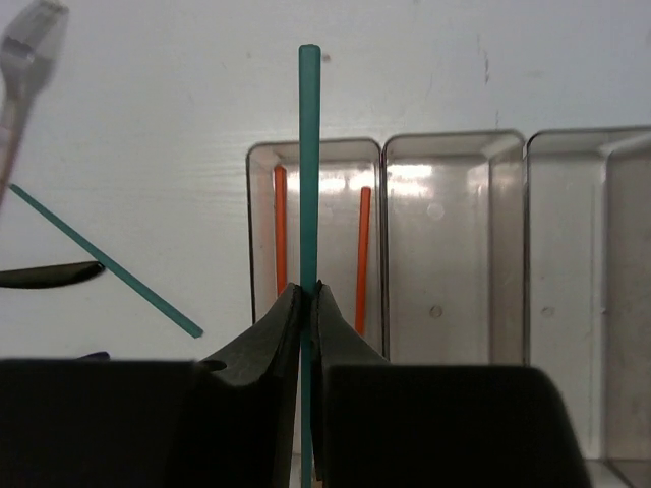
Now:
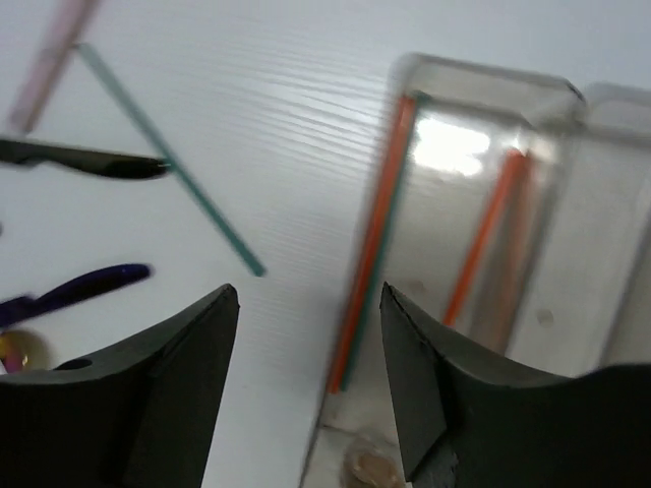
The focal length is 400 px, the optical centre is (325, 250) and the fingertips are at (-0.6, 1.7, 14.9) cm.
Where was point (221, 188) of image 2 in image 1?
[149, 272]
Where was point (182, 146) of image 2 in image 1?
[109, 247]
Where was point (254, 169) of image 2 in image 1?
[172, 250]
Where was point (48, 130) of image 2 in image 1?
out of view
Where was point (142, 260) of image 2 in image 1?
[101, 348]
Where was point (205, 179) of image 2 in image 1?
[134, 269]
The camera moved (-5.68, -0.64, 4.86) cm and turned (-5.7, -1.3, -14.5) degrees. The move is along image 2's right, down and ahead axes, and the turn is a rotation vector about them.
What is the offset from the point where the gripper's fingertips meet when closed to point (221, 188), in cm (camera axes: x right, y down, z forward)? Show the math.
Same point in image 1: (149, 272)
Lens distortion: small
Without the rotation = (149, 272) rotated by (5.7, 1.3, 14.5) degrees = (164, 189)
Parallax in x = 164 − 221 = -57 px
Pixels from centre = 164 − 325 = -161 px
Depth = (focal length × move right − pixels from centre × move ahead) ÷ parallax = (400 × (-5.68) − (-161) × 4.86) ÷ (-57) = (-2272 − (-782.46)) ÷ (-57) = -1489.54 ÷ (-57) = 26.1 cm
Right of the camera = (x − centre x) × depth ÷ focal length = (221 − 325) × 26.1 ÷ 400 = -6.8 cm
Down from the camera = (y − centre y) × depth ÷ focal length = (188 − 250) × 26.1 ÷ 400 = -4.0 cm
Offset = (right, down, depth) − fingertips = (-6.8, -4.0, 26.1) − (-0.6, 1.7, 14.9) = (-6.2, -5.7, 11.2) cm
Between the fingers? no
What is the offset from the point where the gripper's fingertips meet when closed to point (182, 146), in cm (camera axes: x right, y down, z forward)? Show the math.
Same point in image 1: (109, 247)
Lens distortion: small
Without the rotation = (109, 247) rotated by (5.7, 1.3, 14.5) degrees = (131, 155)
Parallax in x = 131 − 182 = -51 px
Pixels from centre = 131 − 325 = -194 px
Depth = (focal length × move right − pixels from centre × move ahead) ÷ parallax = (400 × (-5.68) − (-194) × 4.86) ÷ (-51) = (-2272 − (-942.84)) ÷ (-51) = -1329.16 ÷ (-51) = 26.1 cm
Right of the camera = (x − centre x) × depth ÷ focal length = (182 − 325) × 26.1 ÷ 400 = -9.3 cm
Down from the camera = (y − centre y) × depth ÷ focal length = (146 − 250) × 26.1 ÷ 400 = -6.8 cm
Offset = (right, down, depth) − fingertips = (-9.3, -6.8, 26.1) − (-0.6, 1.7, 14.9) = (-8.7, -8.5, 11.2) cm
Between the fingers? no
